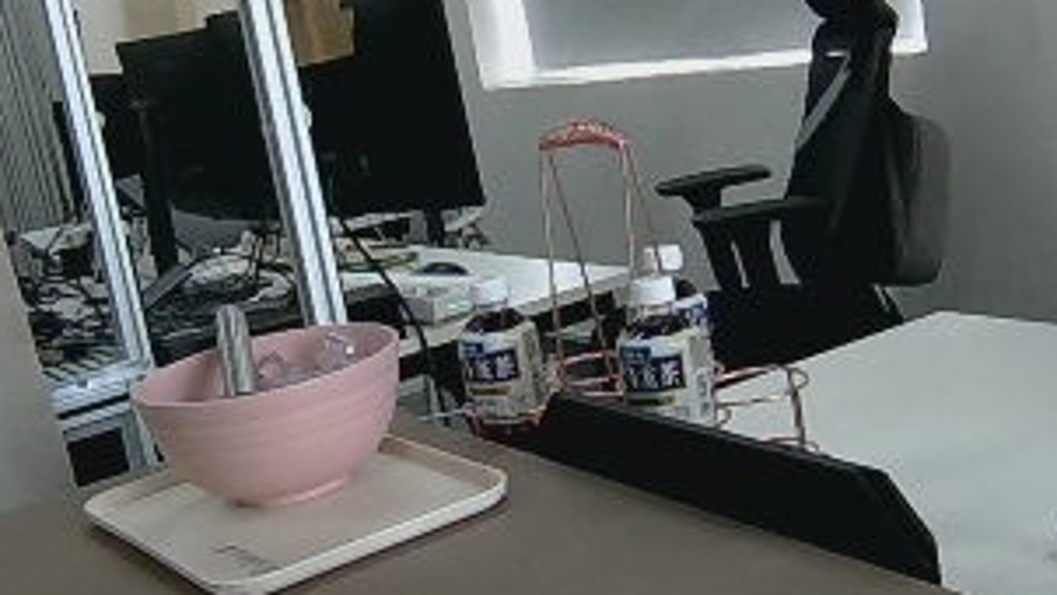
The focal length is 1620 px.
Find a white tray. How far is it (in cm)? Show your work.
Location: (414, 488)
Edges: (133, 545), (503, 488)
Size in the image = sqrt((503 - 133)^2 + (545 - 488)^2) = 374 px
Physical size: about 27.0 cm
Distance = focal length * physical size / size in the image = 1620 * 27.0 / 374 = 117.0 cm
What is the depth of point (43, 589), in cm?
109.3
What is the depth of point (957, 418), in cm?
141.3
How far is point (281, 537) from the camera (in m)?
1.09
